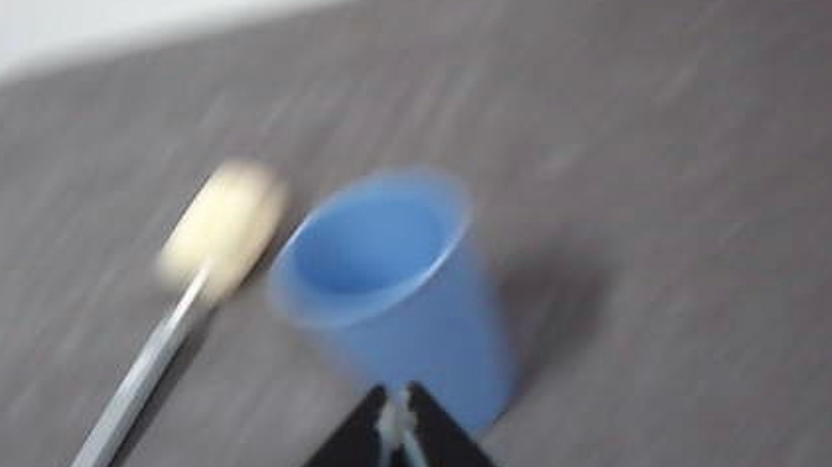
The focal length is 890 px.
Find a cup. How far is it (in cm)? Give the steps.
Position in the image: (379, 276)
Opposite edges: (322, 206), (513, 379)
Size in the image = sqrt((513 - 322)^2 + (379 - 206)^2) = 258 px
True size ≈ 11.8 cm
Depth = focal length * true size / size in the image = 890 * 11.8 / 258 = 40.7 cm
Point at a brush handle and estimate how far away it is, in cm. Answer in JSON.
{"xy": [113, 426], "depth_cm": 48.8}
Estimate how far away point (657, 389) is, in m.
0.385
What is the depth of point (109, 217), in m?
0.687
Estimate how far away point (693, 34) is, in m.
0.572
